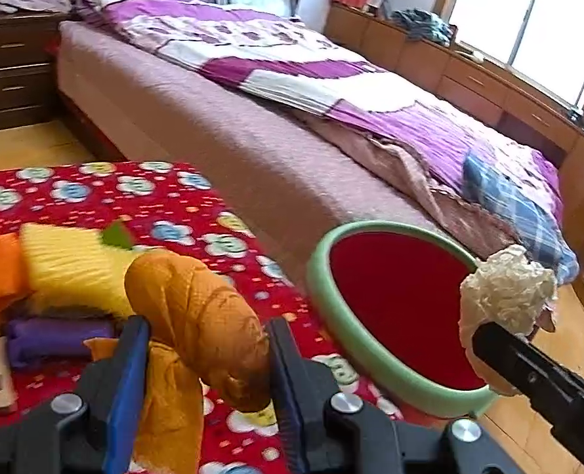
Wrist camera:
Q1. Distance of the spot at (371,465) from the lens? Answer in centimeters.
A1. Depth: 6.4 cm.

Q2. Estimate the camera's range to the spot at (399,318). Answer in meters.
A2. The depth is 0.530 m.

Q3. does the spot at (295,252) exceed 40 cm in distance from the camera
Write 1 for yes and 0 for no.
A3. 1

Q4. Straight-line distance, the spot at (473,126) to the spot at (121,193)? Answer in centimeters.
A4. About 184.4 cm.

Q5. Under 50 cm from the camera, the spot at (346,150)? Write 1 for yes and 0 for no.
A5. 0

